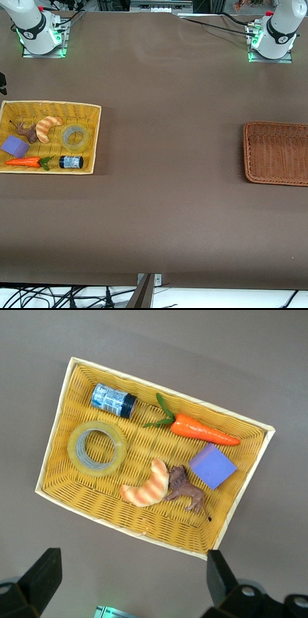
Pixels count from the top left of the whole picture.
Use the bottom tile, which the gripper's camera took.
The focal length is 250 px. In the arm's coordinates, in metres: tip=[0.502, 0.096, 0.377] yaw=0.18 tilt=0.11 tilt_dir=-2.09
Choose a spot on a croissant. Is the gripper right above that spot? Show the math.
Croissant: pixel (148, 486)
Where the gripper would land: (158, 458)
Error right in the picture ≈ -0.020 m
Error up in the picture ≈ -0.054 m
Picture right, in the arm's axes = (cos(yaw), sin(yaw)) = (cos(0.18), sin(0.18)) = (0.984, 0.179)
Picture up, in the arm's axes = (-sin(yaw), cos(yaw)) = (-0.179, 0.984)
Move = error right · picture right + error up · picture up = -0.020 · (0.984, 0.179) + (-0.054) · (-0.179, 0.984) = (-0.010, -0.057) m
New position = tip + move = (0.502, 0.096) + (-0.010, -0.057) = (0.492, 0.039) m
Distance to move = √((-0.010)² + (-0.057)²) = 0.058 m
Lined up (within 0.02 m)? 0.058 ≥ 0.02, so no
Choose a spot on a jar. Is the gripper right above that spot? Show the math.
Jar: pixel (113, 400)
Where the gripper would land: (158, 458)
Error right in the picture ≈ -0.082 m
Error up in the picture ≈ 0.117 m
Picture right, in the arm's axes = (cos(yaw), sin(yaw)) = (cos(0.18), sin(0.18)) = (0.984, 0.179)
Picture up, in the arm's axes = (-sin(yaw), cos(yaw)) = (-0.179, 0.984)
Move = error right · picture right + error up · picture up = -0.082 · (0.984, 0.179) + 0.117 · (-0.179, 0.984) = (-0.102, 0.100) m
New position = tip + move = (0.502, 0.096) + (-0.102, 0.100) = (0.400, 0.196) m
Distance to move = √((-0.102)² + 0.100²) = 0.143 m
Lined up (within 0.02 m)? 0.143 ≥ 0.02, so no
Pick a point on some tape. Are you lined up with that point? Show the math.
Tape: pixel (98, 448)
Where the gripper would land: (158, 458)
Error right in the picture ≈ -0.130 m
Error up in the picture ≈ 0.021 m
Picture right, in the arm's axes = (cos(yaw), sin(yaw)) = (cos(0.18), sin(0.18)) = (0.984, 0.179)
Picture up, in the arm's axes = (-sin(yaw), cos(yaw)) = (-0.179, 0.984)
Move = error right · picture right + error up · picture up = -0.130 · (0.984, 0.179) + 0.021 · (-0.179, 0.984) = (-0.132, -0.003) m
New position = tip + move = (0.502, 0.096) + (-0.132, -0.003) = (0.370, 0.093) m
Distance to move = √((-0.132)² + (-0.003)²) = 0.132 m
Lined up (within 0.02 m)? 0.132 ≥ 0.02, so no
